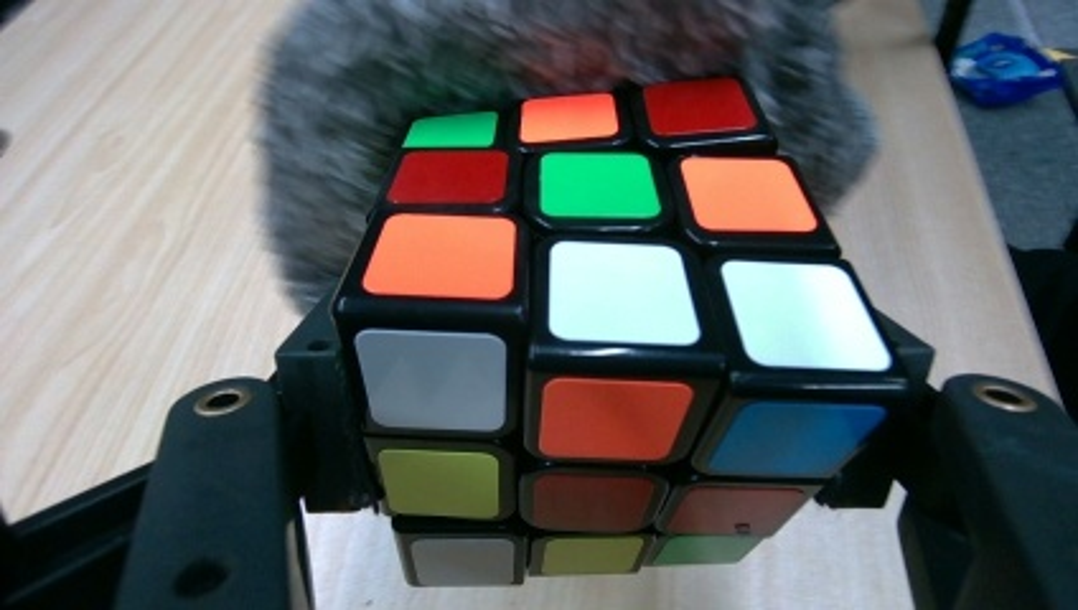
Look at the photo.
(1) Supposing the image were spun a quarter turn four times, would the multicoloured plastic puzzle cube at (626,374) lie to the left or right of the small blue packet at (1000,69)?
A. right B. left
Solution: B.
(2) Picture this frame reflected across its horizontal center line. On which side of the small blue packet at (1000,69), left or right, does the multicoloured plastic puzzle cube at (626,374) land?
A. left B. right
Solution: A.
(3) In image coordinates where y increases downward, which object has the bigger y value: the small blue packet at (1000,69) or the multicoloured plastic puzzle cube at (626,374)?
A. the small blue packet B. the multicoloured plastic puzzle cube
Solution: B.
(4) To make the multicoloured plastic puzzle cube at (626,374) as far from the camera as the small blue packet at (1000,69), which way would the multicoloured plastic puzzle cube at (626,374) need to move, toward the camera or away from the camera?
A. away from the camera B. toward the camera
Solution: A.
